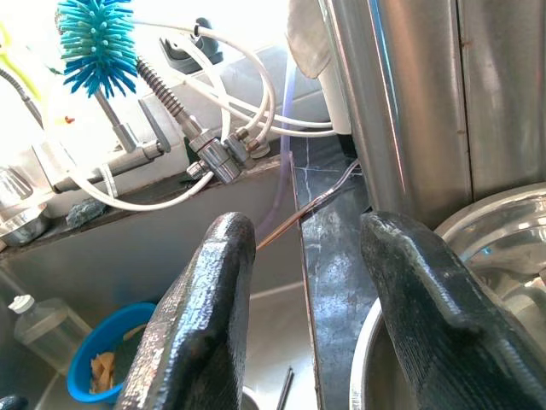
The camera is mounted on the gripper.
The spot at pixel (20, 172) is at a depth of 20.8 inches.
The spot at pixel (463, 271) and the spot at pixel (524, 37) differ in depth, and the closer of them is the spot at pixel (463, 271).
The scene depth at the spot at pixel (303, 133) is 15.9 inches.
The spot at pixel (180, 184) has a depth from the camera of 19.4 inches.
